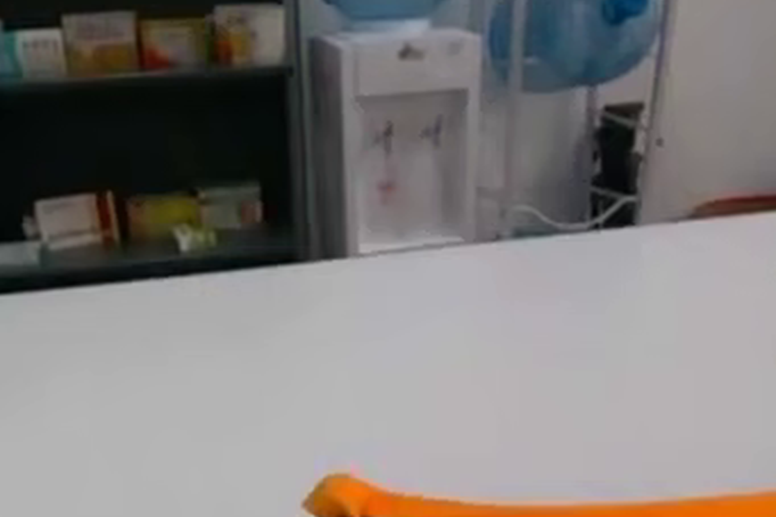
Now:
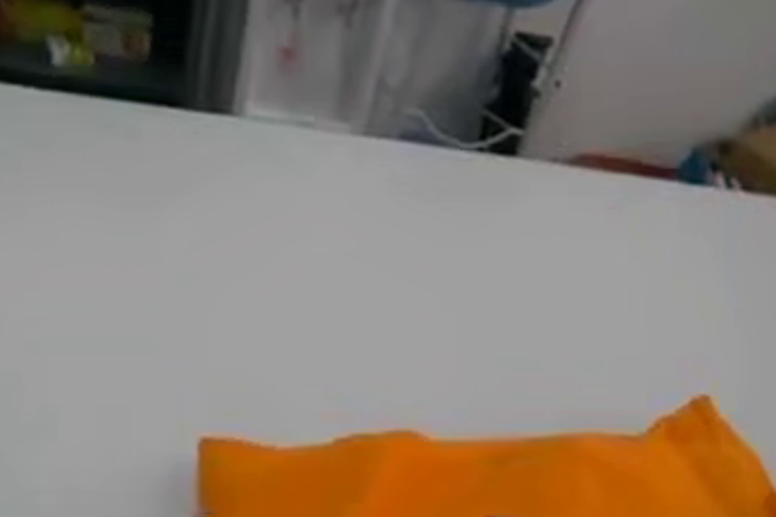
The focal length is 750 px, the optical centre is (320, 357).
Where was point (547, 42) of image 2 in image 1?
[637, 107]
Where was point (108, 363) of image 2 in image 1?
[288, 511]
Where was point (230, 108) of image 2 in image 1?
[343, 250]
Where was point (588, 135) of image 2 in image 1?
[706, 183]
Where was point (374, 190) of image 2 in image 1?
[501, 292]
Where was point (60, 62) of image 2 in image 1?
[186, 248]
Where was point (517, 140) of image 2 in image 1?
[633, 206]
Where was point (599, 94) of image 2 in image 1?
[706, 141]
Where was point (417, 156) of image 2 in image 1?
[535, 250]
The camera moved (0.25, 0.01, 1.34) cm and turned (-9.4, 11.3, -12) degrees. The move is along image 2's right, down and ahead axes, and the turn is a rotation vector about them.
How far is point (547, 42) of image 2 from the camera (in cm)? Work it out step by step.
In image 1: (637, 107)
Lens distortion: small
Corrected for the turn = (637, 107) rotated by (9.4, -11.3, 12) degrees = (545, 43)
Disparity in x = 545 − 547 = -2 px, too small to triangulate
Estimated depth ≈ 187.4 cm
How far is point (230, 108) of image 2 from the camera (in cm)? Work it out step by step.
In image 1: (343, 250)
Lens distortion: small
Corrected for the turn = (343, 250) rotated by (9.4, -11.3, 12) degrees = (229, 111)
Disparity in y = 111 − 108 = 3 px, too small to triangulate
Estimated depth ≈ 155.8 cm
